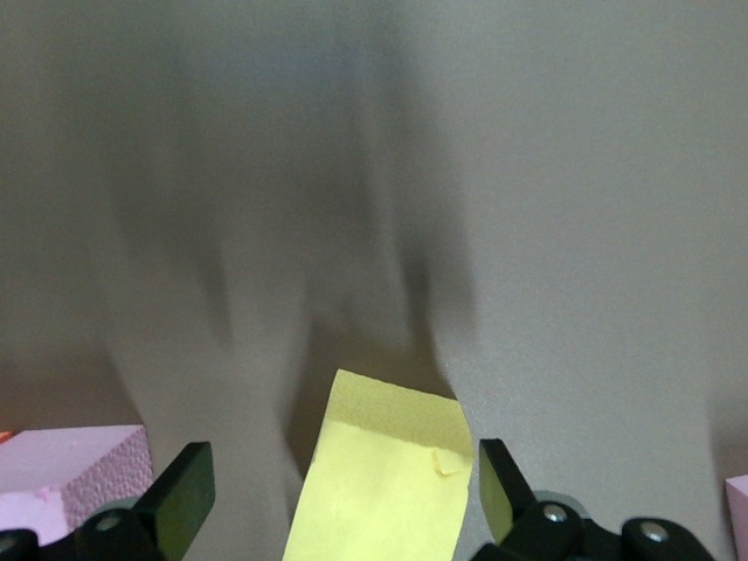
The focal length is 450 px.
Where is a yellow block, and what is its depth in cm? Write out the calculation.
Location: (386, 485)
Edges: (312, 464), (465, 506)
Span in pixels = √((465 - 312)² + (506 - 464)²) = 159 px
Actual span ≈ 5.7 cm
Distance from the camera = focal length × actual span / span in pixels = 450 × 5.7 / 159 = 16.1 cm
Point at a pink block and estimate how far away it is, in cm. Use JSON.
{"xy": [61, 472], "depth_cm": 18.2}
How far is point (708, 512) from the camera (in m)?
0.220
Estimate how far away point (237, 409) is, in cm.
22.3
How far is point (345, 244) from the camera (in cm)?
21.4
